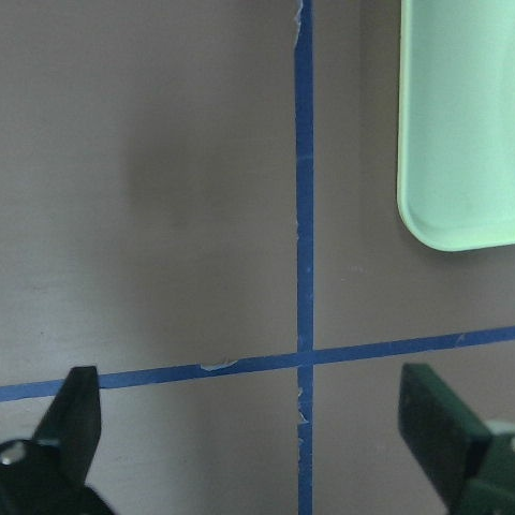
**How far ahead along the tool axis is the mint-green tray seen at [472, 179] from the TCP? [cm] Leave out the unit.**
13.9

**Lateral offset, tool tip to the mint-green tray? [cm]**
right: 13.1

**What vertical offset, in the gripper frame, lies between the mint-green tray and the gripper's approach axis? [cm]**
up: 5.5

